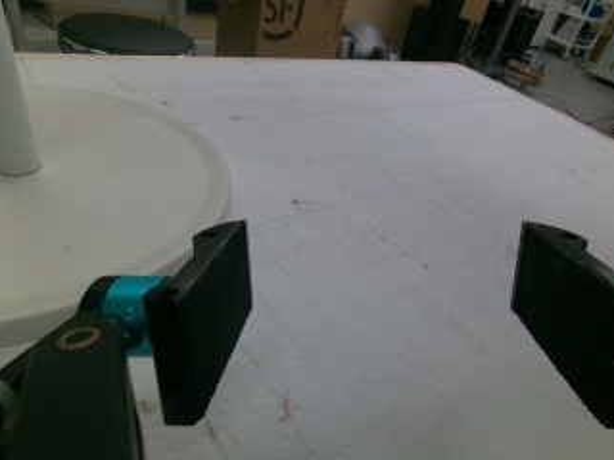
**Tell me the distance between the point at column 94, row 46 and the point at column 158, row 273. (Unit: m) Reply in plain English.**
~1.043 meters

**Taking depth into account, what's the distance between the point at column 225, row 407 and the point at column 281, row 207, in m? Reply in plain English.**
~0.133 meters

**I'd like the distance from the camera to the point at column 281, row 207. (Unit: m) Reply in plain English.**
0.261 meters from the camera.

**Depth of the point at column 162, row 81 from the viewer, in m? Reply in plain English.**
Somewhere near 0.378 meters.

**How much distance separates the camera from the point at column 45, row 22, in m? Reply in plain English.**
Roughly 2.163 meters from the viewpoint.

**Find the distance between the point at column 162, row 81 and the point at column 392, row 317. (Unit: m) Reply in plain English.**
Close to 0.299 meters.

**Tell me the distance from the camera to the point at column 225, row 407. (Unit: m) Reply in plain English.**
0.155 meters or so.

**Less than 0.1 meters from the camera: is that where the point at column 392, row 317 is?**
No.

